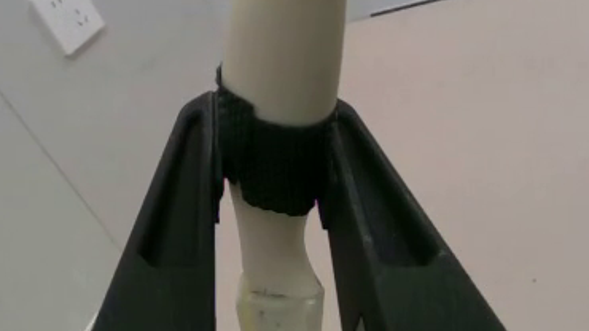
Straight-line distance, point x=24, y=18 to point x=514, y=317 in mm?
Approx. 628 mm.
what depth is point x=548, y=288 at
Give it in mm.
Approx. 462 mm.
Out of point x=514, y=317 and point x=51, y=191, which is closer in?
Point x=514, y=317.
distance from camera to point x=24, y=18 in mm?
Approx. 614 mm.
